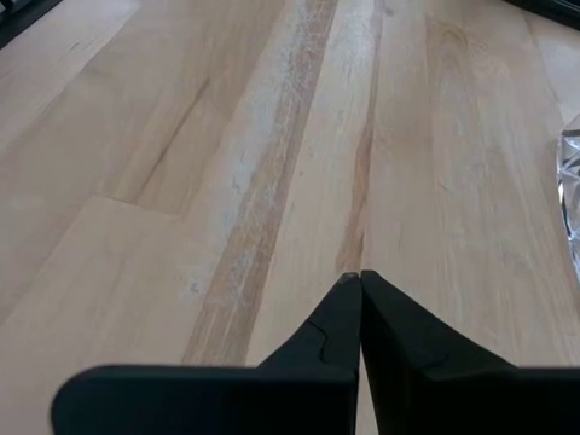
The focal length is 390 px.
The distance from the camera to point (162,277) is 18.1 centimeters.
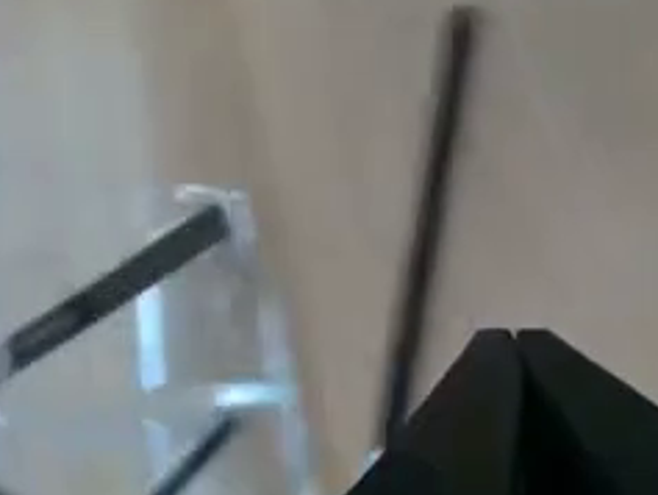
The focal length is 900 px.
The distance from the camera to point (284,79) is 27.1 centimeters.
